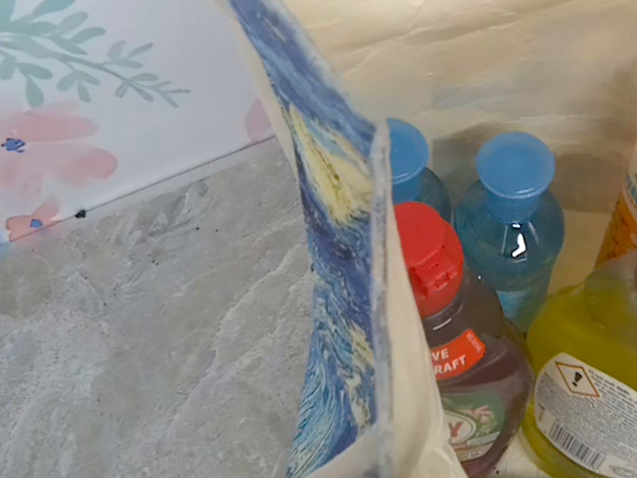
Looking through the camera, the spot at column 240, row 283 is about 42.6 centimeters away.
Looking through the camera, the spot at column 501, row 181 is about 23.2 centimeters away.
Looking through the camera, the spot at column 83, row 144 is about 46.2 centimeters away.
